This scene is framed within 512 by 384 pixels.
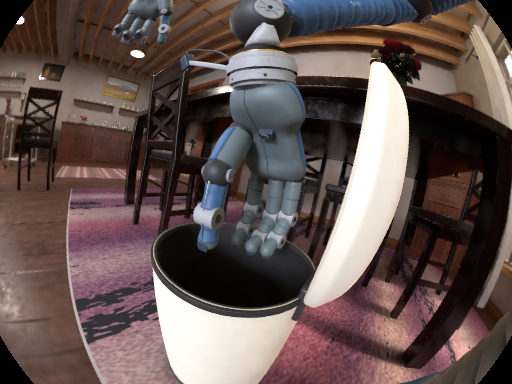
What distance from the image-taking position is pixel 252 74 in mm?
159

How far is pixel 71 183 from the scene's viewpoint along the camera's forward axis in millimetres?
1212

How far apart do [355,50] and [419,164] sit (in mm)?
2289

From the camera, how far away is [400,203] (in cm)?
149.3

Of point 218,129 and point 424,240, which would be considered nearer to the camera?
point 218,129

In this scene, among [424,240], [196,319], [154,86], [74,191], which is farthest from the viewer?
[424,240]

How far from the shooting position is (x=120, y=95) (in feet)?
10.043

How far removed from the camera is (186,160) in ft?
2.467

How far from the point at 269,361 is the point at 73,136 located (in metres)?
4.485

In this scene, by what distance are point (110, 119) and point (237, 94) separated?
4898 millimetres

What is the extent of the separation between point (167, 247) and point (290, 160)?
9.52 inches

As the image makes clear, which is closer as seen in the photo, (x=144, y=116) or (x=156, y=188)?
(x=144, y=116)

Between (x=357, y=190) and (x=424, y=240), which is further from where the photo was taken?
(x=424, y=240)

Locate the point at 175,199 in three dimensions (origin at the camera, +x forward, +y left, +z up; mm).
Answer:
(1736, 850, -79)

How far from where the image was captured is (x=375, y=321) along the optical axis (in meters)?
0.459

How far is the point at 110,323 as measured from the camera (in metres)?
0.272

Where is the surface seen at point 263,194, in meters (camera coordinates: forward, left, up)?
(2.451, -0.104, -0.035)

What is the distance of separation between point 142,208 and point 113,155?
123.10 inches

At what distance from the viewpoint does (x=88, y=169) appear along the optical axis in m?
2.098

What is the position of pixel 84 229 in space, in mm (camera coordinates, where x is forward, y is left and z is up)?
(633, 947, -207)

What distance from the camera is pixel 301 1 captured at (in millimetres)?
120

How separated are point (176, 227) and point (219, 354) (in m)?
0.214

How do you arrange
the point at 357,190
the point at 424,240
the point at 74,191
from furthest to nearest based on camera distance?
1. the point at 424,240
2. the point at 74,191
3. the point at 357,190
